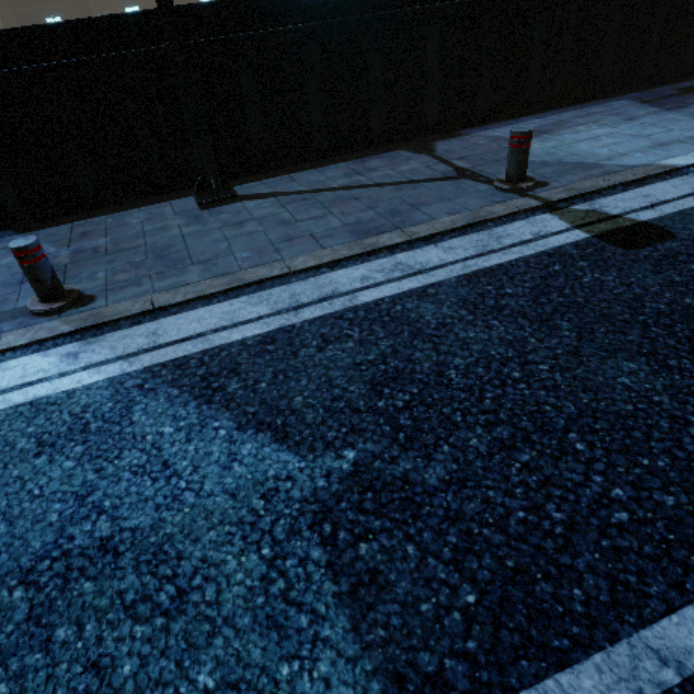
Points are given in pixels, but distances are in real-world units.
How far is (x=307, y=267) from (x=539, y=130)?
5.10 metres

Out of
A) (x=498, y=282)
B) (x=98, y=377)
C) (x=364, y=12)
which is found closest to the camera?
(x=98, y=377)

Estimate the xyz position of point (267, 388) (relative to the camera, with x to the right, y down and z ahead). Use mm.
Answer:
(-526, 284, 3160)

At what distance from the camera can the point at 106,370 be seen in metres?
3.50

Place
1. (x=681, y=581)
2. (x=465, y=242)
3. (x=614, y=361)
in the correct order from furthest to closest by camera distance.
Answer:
(x=465, y=242) > (x=614, y=361) > (x=681, y=581)

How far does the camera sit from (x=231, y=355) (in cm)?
351

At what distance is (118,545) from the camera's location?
89.3 inches

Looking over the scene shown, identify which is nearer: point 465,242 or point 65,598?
point 65,598

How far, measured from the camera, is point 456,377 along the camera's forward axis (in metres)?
3.08

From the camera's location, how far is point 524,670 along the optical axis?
1690 mm

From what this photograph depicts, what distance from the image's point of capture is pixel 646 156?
6159mm

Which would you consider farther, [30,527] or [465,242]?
[465,242]

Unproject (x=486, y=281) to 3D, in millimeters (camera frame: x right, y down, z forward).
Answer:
(1138, -521, 4040)

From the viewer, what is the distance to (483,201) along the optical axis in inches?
216

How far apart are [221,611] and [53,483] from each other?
1361mm

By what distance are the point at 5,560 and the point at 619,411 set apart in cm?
330

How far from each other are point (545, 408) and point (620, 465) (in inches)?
19.8

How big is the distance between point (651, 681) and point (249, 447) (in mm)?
2058

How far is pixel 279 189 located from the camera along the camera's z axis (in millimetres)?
6541

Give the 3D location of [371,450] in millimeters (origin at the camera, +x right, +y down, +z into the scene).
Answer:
(135, 579, 2635)

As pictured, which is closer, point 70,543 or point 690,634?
point 690,634

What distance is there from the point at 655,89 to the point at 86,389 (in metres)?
10.3

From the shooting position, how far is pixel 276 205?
6.03 meters
